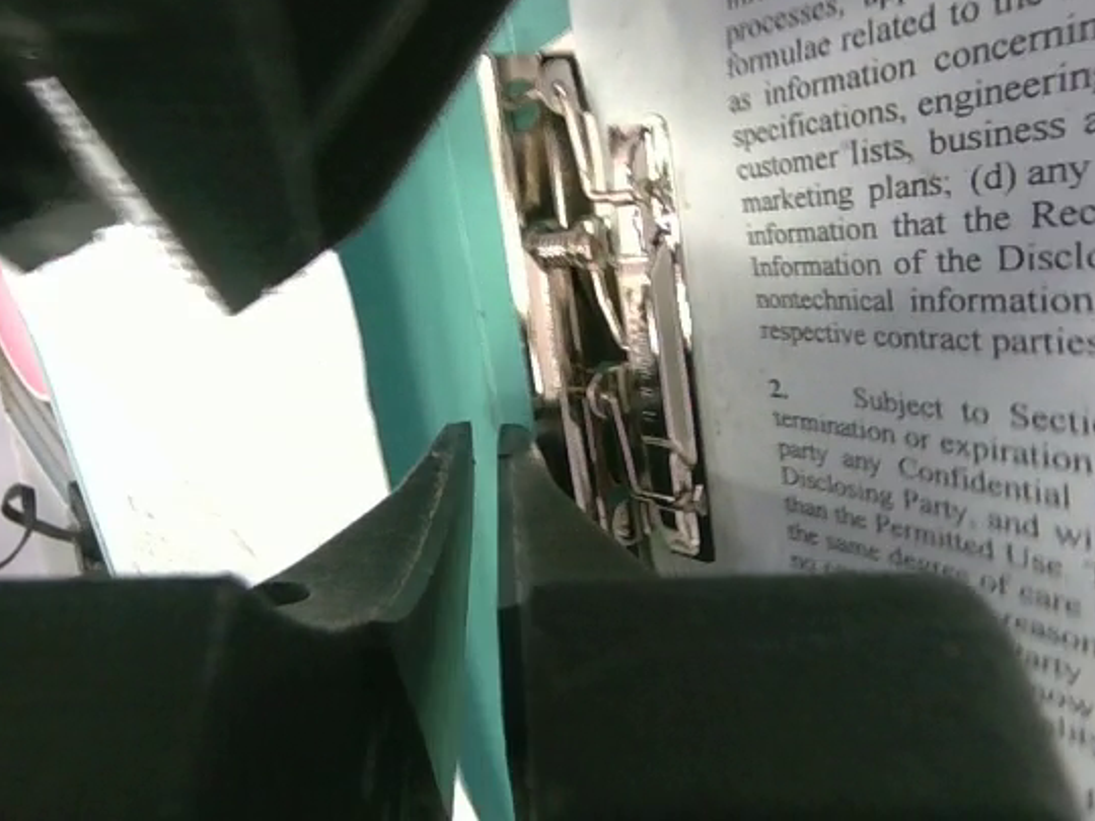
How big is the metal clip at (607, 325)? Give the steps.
Actual size ≈ 8.3 cm
Edges: (566, 58), (642, 553)
Apparent size = √((642 − 566)² + (553 − 58)²) = 501 px
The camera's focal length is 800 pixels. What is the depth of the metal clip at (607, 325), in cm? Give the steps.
Depth = focal length × actual size / apparent size = 800 × 8.3 / 501 = 13.3 cm
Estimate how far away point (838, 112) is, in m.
0.10
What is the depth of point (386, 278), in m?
0.16
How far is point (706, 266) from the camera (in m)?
0.12
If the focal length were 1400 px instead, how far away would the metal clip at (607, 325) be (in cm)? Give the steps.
Depth = focal length × actual size / apparent size = 1400 × 8.3 / 501 = 23.2 cm
